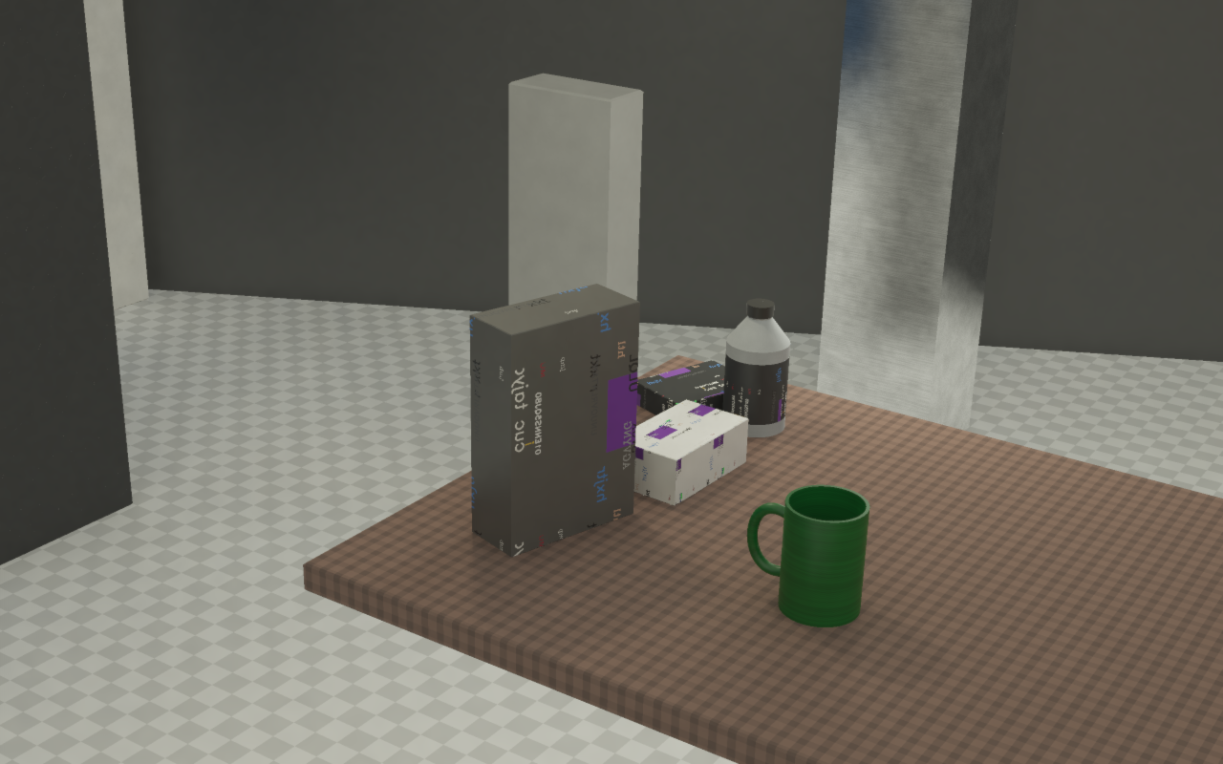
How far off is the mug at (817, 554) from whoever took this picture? 1.43 metres.
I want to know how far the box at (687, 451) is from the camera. 1.67 metres.
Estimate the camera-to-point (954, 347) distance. 3.83 metres.
